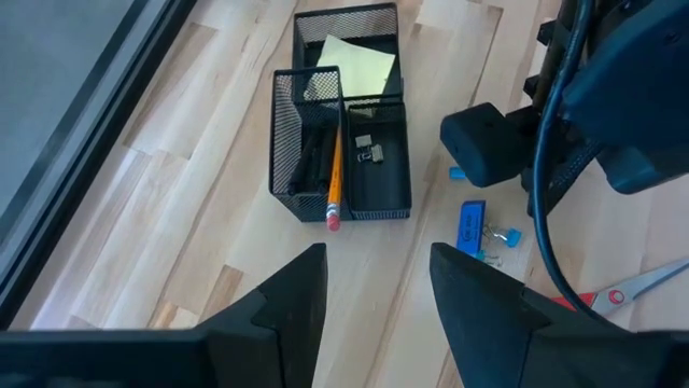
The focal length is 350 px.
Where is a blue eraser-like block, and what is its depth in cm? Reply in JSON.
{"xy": [472, 215], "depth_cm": 31.2}
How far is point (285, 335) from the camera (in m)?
0.061
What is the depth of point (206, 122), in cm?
38.6
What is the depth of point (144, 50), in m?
0.407
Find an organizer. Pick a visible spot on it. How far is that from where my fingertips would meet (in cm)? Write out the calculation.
Where the fingertips would meet: at (379, 258), depth ≈ 11.0 cm
Organizer: at (379, 193), depth ≈ 33.8 cm
Ahead = object depth − fingertip depth = 33.8 − 11.0 = 22.8 cm
Right of the fingertips ≈ 2.1 cm
Down from the fingertips ≈ -2.3 cm
Total distance = √(ahead² + right² + down²) = √(22.8² + 2.1² + (-2.3)²) = 23.0 cm
